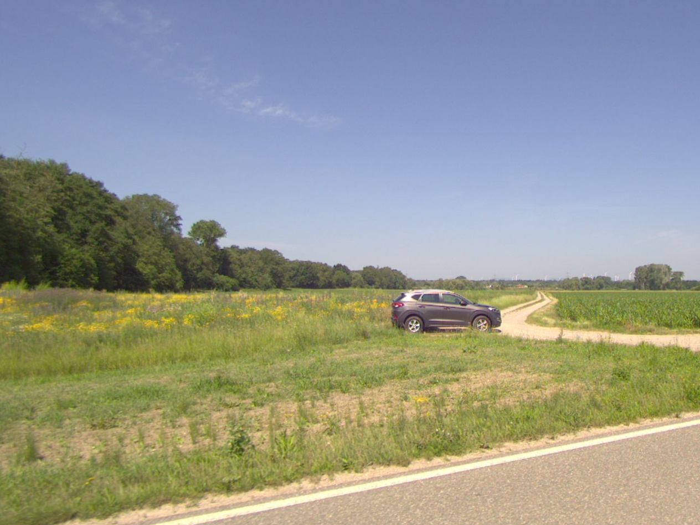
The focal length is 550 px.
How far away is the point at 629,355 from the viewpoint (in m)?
12.6

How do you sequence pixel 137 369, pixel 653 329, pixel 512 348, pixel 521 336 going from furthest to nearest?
pixel 653 329 → pixel 521 336 → pixel 512 348 → pixel 137 369

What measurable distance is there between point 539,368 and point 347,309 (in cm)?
1344

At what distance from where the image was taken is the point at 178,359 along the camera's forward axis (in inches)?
583

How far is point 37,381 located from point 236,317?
765 centimetres

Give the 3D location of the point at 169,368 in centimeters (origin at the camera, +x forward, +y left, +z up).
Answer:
(1299, 403, -232)

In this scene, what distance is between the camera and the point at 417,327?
66.6 feet

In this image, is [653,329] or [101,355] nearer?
[101,355]

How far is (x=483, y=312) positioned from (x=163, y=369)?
1234 centimetres

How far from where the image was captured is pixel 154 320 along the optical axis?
18778 millimetres

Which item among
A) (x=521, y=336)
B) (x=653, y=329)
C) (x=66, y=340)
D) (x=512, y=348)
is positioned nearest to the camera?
(x=512, y=348)

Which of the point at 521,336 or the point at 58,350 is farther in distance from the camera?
the point at 521,336

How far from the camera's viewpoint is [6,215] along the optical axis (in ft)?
269

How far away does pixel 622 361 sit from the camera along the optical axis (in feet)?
37.3

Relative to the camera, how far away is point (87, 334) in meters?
15.6

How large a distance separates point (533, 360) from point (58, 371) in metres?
11.2

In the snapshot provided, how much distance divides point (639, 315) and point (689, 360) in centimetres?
1640

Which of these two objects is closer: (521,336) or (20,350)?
(20,350)

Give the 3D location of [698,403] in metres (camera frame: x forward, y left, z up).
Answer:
(6.05, -4.19, -1.64)

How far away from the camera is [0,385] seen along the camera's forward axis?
11.8 m

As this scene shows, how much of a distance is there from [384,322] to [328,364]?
9298mm

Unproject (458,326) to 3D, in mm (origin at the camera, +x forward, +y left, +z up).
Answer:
(18860, -3832, -2160)

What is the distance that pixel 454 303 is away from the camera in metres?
21.0
